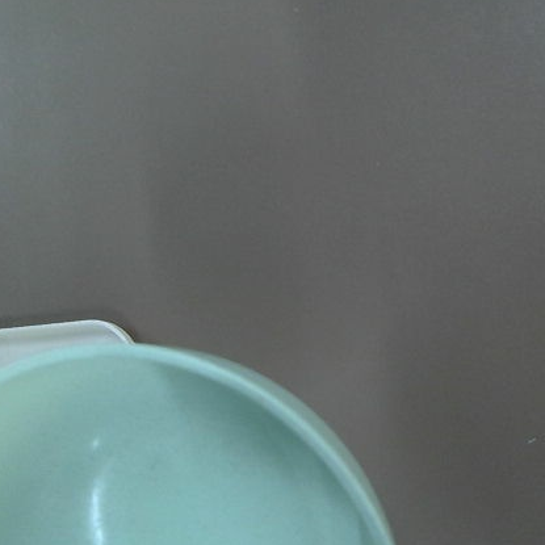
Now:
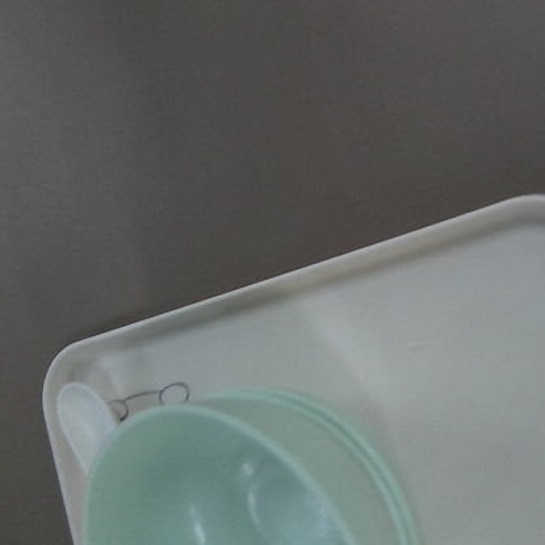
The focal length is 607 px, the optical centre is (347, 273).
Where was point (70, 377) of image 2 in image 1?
out of view
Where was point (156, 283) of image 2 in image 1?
out of view
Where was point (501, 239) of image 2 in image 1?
[100, 341]
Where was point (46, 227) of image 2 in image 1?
out of view
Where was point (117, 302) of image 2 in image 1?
out of view
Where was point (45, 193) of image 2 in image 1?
out of view
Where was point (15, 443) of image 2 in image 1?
out of view
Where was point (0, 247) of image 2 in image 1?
out of view
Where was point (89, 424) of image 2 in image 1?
out of view
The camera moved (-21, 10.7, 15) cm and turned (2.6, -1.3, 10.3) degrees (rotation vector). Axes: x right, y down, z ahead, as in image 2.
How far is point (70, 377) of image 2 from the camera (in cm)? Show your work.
Same point in image 1: out of view, so can't triangulate
Depth by eye ≈ 33.9 cm
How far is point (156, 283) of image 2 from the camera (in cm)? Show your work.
Same point in image 1: out of view, so can't triangulate
Depth by eye ≈ 32.3 cm
